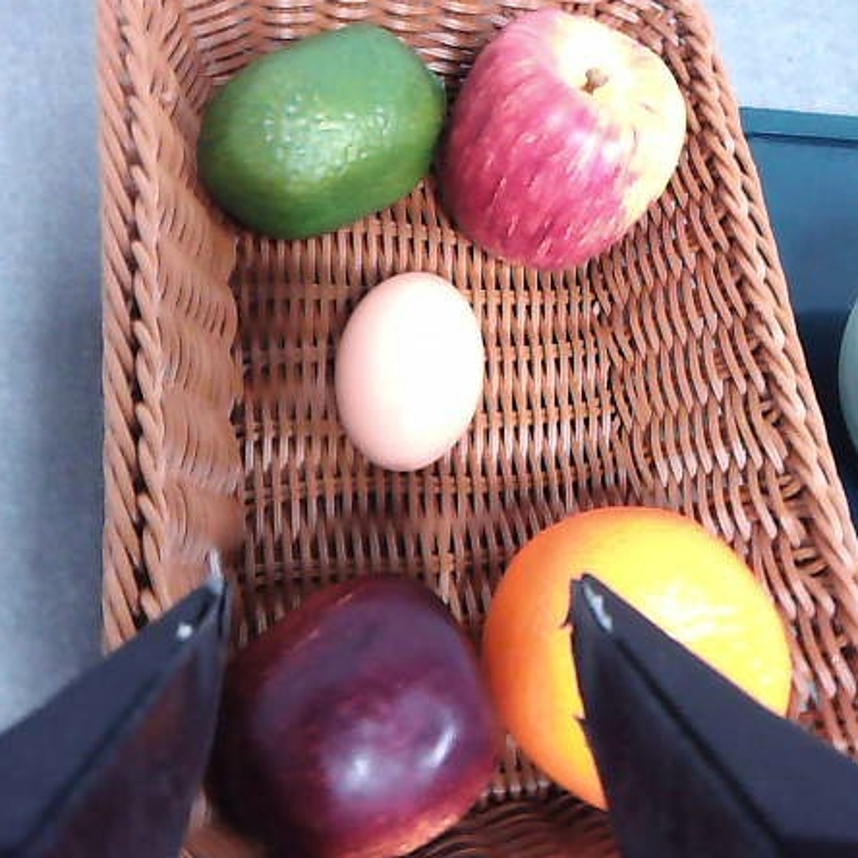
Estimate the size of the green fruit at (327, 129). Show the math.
Physical span ≈ 7.9 cm
Opposite edges: (203, 183), (440, 82)
Apparent span = √((440 − 203)² + (183 − 82)²) = 258 px
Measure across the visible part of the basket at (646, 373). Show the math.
Physical span ≈ 19.6 cm
Opposite edges: (105, 361), (802, 361)
Apparent span = 802 − 105 = 697 px
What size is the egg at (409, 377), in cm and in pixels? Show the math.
Physical span ≈ 5.8 cm
Opposite edges: (409, 273), (409, 470)
Apparent span = 470 − 273 = 197 px
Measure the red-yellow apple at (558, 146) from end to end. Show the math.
Physical span ≈ 7.5 cm
Opposite edges: (504, 256), (616, 31)
Apparent span = √((616 − 504)² + (256 − 31)²) = 251 px
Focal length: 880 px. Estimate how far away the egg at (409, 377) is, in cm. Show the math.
Distance = focal length × physical span / apparent span = 880 × 5.8 / 197 = 25.9 cm
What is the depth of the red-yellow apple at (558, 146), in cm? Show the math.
Distance = focal length × physical span / apparent span = 880 × 7.5 / 251 = 26.3 cm
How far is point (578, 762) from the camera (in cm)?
21.3
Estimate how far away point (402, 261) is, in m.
0.30
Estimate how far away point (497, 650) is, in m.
0.23
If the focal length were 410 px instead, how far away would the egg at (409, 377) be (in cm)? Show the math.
Distance = focal length × physical span / apparent span = 410 × 5.8 / 197 = 12.1 cm
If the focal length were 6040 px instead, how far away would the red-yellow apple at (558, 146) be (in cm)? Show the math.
Distance = focal length × physical span / apparent span = 6040 × 7.5 / 251 = 180.5 cm
